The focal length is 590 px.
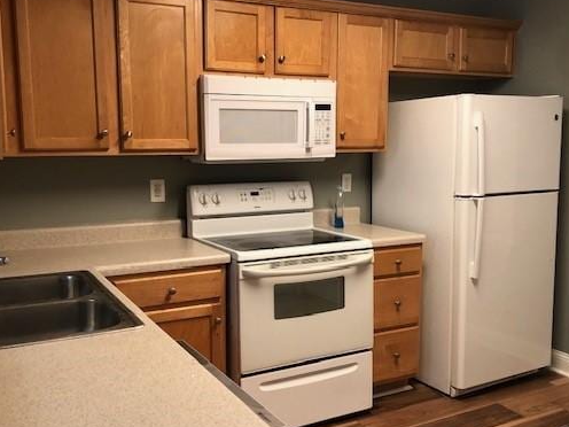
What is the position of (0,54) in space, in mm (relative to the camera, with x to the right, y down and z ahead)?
(-948, -530, 1945)

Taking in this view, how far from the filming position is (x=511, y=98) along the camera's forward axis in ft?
9.94

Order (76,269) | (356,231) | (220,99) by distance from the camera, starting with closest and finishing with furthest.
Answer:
(76,269), (220,99), (356,231)

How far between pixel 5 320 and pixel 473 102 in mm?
2296

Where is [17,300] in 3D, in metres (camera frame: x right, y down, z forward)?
(-0.96, 0.31, 2.09)

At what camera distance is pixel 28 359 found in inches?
51.1

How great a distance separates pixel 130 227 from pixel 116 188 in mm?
206

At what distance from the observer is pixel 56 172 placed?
9.11ft

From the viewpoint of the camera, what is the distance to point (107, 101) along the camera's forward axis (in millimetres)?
2538

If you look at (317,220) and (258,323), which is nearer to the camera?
(258,323)

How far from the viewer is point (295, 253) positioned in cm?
265

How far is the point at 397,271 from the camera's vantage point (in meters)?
3.05

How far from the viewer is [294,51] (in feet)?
9.58

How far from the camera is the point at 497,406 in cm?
303

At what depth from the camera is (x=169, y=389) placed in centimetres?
114

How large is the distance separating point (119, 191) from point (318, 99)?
1097mm

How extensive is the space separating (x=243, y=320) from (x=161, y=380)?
1380mm

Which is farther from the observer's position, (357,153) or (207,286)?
(357,153)

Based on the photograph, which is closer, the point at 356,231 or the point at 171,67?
the point at 171,67

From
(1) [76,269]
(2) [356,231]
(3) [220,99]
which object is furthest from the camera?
(2) [356,231]

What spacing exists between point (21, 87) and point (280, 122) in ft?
3.86

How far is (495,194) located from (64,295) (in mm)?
2133

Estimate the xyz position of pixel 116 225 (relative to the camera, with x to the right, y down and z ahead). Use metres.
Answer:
(-0.84, 0.06, 2.90)
